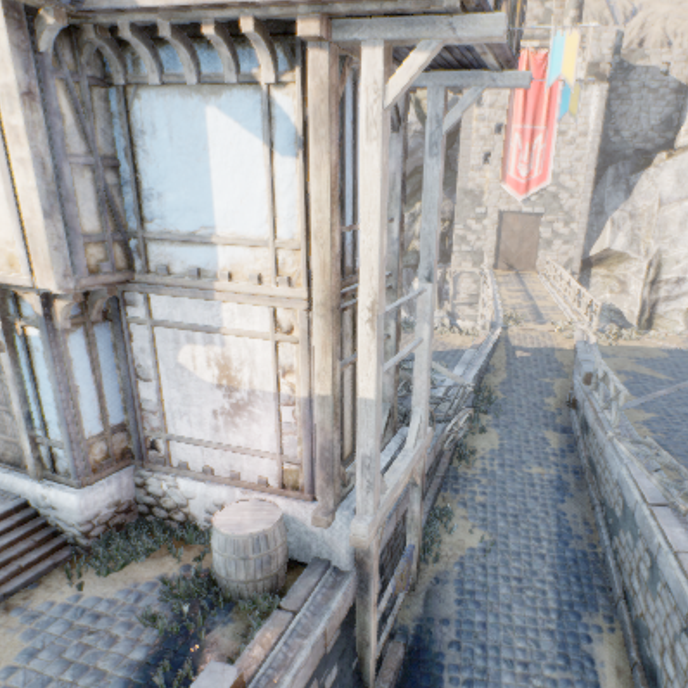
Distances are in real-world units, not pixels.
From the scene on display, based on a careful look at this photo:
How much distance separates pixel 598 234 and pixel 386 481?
35848mm

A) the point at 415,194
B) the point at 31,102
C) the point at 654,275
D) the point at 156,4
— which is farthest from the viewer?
the point at 415,194

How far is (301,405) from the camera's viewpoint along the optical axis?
769 centimetres

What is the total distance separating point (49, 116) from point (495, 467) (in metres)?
12.0

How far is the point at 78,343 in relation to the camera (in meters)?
8.28

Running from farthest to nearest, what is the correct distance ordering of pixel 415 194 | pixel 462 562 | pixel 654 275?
pixel 415 194 → pixel 654 275 → pixel 462 562

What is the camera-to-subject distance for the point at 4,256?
7.61m

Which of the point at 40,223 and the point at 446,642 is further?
the point at 446,642

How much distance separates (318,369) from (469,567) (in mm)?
6800

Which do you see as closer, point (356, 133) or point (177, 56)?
point (177, 56)

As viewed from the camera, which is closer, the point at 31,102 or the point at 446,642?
the point at 31,102

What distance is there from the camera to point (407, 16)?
6027 millimetres

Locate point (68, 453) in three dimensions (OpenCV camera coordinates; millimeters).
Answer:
(-3955, 1659, 8365)

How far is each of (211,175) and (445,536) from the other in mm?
9020

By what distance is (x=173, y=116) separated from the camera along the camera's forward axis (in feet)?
24.4

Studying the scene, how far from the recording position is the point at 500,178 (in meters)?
38.0

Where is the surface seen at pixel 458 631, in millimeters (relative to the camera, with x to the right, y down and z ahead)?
(2228, 5576, 9892)

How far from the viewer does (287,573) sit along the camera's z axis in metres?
7.92

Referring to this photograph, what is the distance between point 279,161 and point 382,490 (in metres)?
4.60

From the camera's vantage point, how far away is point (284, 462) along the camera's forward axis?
809cm

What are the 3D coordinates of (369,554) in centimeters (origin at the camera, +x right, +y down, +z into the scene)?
(38, 306, 768)

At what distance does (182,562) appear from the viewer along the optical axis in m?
8.24

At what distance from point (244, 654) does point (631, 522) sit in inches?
310
